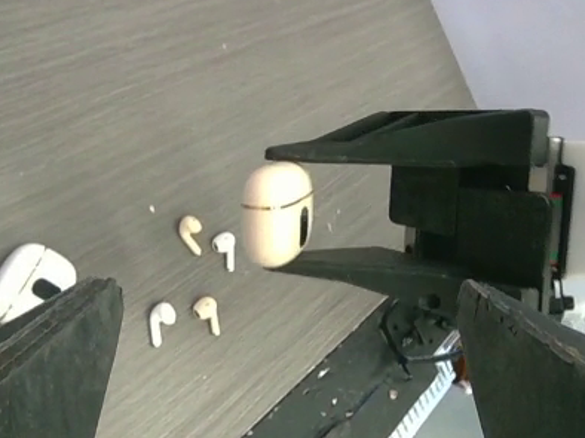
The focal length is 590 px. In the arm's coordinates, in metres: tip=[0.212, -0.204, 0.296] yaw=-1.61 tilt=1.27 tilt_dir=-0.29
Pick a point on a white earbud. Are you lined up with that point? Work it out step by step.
White earbud: at (162, 315)
Where the gripper would land if lowered vertically: (1, 353)
Offset right in the image ~ 0.102 m
Offset up in the image ~ 0.031 m
Image right, in the arm's axes = (cos(yaw), sin(yaw)) = (cos(-1.61), sin(-1.61)) = (-0.039, -0.999)
Image up, in the arm's axes = (-sin(yaw), cos(yaw)) = (0.999, -0.039)
Move = offset right * image right + offset up * image up = 0.102 * (-0.039, -0.999) + 0.031 * (0.999, -0.039) = (0.027, -0.103) m
Goal = tip + move = (0.212, -0.204) + (0.027, -0.103) = (0.239, -0.307) m
Distance to move = sqrt(0.027**2 + (-0.103)**2) = 0.106 m
Lined up (within 0.02 m)? 0.106 >= 0.02, so no
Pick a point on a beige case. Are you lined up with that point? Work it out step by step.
Beige case: at (278, 192)
Where the gripper would land if lowered vertically: (1, 353)
Offset right in the image ~ 0.048 m
Offset up in the image ~ 0.056 m
Image right, in the arm's axes = (cos(yaw), sin(yaw)) = (cos(-1.61), sin(-1.61)) = (-0.039, -0.999)
Image up, in the arm's axes = (-sin(yaw), cos(yaw)) = (0.999, -0.039)
Move = offset right * image right + offset up * image up = 0.048 * (-0.039, -0.999) + 0.056 * (0.999, -0.039) = (0.054, -0.050) m
Goal = tip + move = (0.212, -0.204) + (0.054, -0.050) = (0.266, -0.254) m
Distance to move = sqrt(0.054**2 + (-0.050)**2) = 0.074 m
Lined up (within 0.02 m)? 0.074 >= 0.02, so no
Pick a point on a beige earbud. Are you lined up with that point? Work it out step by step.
Beige earbud: at (205, 308)
Where the gripper would land if lowered vertically: (1, 353)
Offset right in the image ~ 0.139 m
Offset up in the image ~ 0.040 m
Image right, in the arm's axes = (cos(yaw), sin(yaw)) = (cos(-1.61), sin(-1.61)) = (-0.039, -0.999)
Image up, in the arm's axes = (-sin(yaw), cos(yaw)) = (0.999, -0.039)
Move = offset right * image right + offset up * image up = 0.139 * (-0.039, -0.999) + 0.040 * (0.999, -0.039) = (0.035, -0.140) m
Goal = tip + move = (0.212, -0.204) + (0.035, -0.140) = (0.247, -0.344) m
Distance to move = sqrt(0.035**2 + (-0.140)**2) = 0.144 m
Lined up (within 0.02 m)? 0.144 >= 0.02, so no
